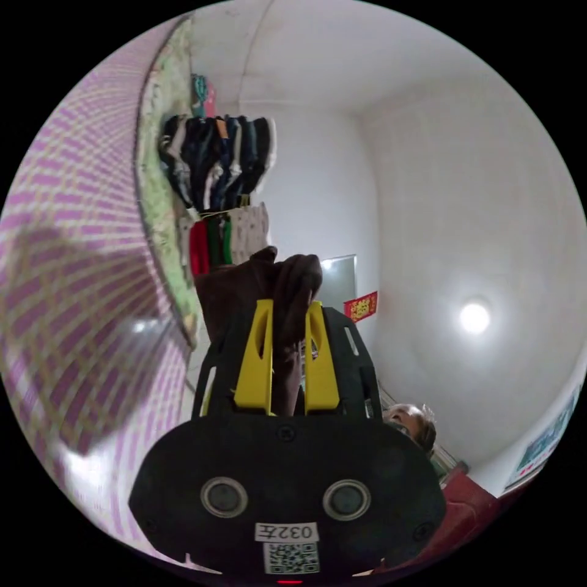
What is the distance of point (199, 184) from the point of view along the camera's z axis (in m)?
0.602

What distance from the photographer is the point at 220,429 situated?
1.75 inches

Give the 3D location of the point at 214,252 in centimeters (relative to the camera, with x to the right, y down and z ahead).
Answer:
(-32.0, -18.3, 61.8)

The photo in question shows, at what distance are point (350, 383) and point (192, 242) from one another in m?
0.705

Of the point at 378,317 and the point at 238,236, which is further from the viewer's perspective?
the point at 378,317

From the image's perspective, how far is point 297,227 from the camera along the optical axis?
6.364 feet

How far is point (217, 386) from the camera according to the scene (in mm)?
65

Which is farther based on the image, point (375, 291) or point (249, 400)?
point (375, 291)

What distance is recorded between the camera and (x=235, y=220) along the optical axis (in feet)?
2.100

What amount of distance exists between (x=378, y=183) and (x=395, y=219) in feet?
1.912

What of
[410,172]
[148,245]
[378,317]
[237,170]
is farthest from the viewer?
[378,317]

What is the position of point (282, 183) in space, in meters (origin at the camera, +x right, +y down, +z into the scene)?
(-0.154, -1.298, 1.678)

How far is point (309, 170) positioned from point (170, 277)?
194.7 centimetres

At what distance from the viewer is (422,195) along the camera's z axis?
142.3cm

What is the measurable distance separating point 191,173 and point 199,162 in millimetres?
58

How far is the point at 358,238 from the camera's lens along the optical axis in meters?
2.170

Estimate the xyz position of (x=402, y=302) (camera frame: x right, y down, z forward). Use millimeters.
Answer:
(1502, 37, 2189)

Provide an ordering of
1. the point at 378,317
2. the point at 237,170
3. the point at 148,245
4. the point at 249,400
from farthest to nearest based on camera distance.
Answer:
the point at 378,317, the point at 237,170, the point at 148,245, the point at 249,400

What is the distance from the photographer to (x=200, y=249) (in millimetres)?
590

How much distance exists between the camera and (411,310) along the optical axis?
205.2 centimetres

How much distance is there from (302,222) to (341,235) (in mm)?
546

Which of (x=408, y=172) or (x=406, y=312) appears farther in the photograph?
(x=406, y=312)

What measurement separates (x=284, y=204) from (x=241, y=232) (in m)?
1.408
